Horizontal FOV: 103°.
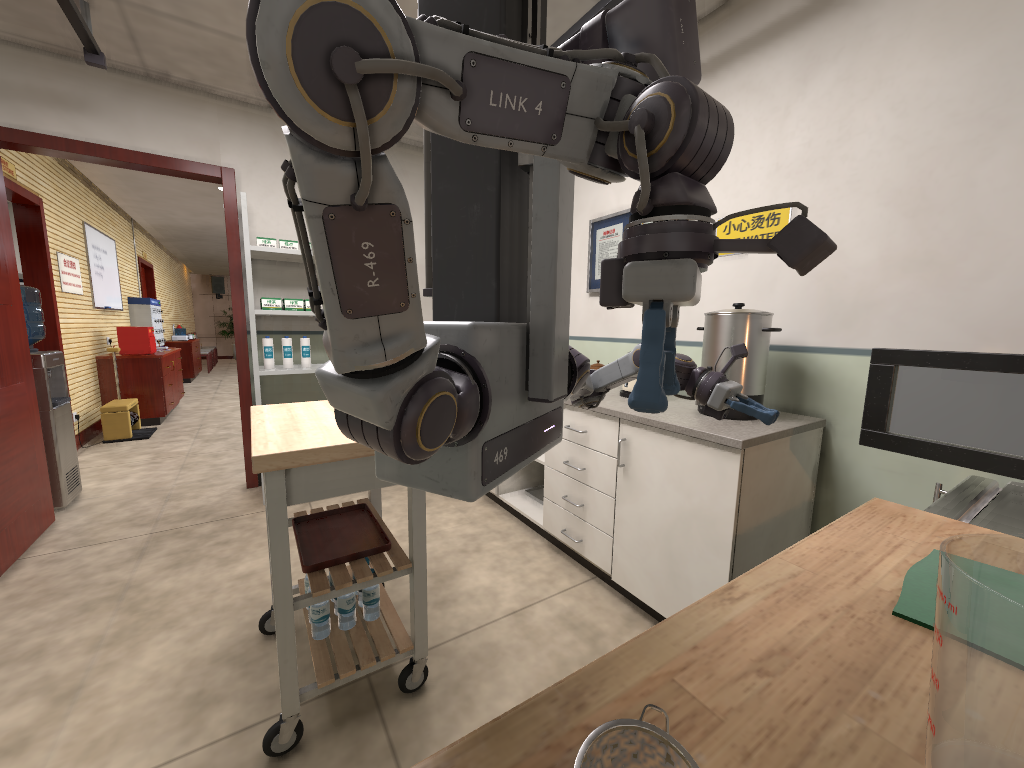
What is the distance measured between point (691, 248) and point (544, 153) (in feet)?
0.421

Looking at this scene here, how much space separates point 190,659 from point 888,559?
2.003 m

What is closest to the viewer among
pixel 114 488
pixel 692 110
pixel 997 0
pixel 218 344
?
pixel 692 110

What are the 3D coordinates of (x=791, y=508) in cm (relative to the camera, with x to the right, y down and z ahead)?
(103.6, 46.2, 150.9)

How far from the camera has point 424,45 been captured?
235mm

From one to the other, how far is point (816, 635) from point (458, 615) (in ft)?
5.170

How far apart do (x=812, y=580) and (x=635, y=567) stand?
4.349ft

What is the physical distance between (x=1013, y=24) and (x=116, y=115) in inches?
153.59

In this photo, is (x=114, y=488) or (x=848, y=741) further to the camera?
(x=114, y=488)

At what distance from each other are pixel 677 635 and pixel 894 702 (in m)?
0.151

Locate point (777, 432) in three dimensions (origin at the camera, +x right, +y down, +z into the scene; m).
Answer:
(0.885, 0.162, 1.357)

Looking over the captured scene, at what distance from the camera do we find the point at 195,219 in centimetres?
572.8

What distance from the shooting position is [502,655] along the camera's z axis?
1478 mm

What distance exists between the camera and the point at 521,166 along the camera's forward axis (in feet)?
1.705

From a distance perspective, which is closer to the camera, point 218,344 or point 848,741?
point 848,741

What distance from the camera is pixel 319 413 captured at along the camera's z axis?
1.385 metres

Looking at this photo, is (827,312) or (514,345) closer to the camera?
(514,345)

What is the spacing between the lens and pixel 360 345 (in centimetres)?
31.2

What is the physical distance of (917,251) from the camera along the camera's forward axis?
1.323m

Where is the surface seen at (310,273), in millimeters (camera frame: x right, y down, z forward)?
(-146, -80, 295)

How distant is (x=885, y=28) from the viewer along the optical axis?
4.442ft

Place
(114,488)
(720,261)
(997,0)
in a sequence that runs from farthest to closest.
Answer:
(114,488) → (720,261) → (997,0)

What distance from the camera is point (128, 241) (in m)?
5.905
